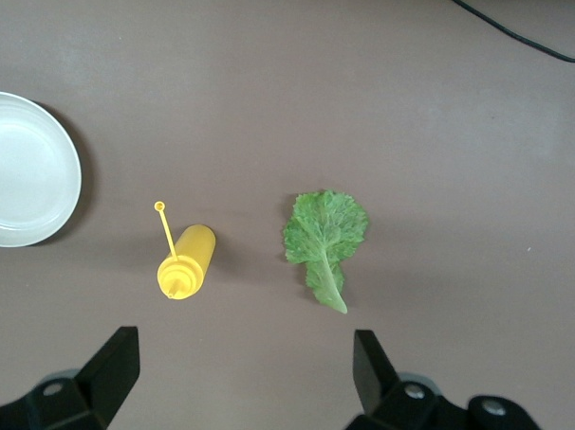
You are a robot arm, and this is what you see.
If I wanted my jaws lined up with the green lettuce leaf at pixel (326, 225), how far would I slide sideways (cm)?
Right: 8.7 cm.
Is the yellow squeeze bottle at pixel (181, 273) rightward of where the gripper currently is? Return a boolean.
False
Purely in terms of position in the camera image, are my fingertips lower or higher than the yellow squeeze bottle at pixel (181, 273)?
Lower.
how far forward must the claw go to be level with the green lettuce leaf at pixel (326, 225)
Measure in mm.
341 mm.
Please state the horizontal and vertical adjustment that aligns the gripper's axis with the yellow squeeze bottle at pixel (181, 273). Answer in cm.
Left: 7.9 cm, down: 3.3 cm.
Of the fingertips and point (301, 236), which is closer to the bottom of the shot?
The fingertips.
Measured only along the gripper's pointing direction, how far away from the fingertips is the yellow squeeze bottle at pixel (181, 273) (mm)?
202 mm.
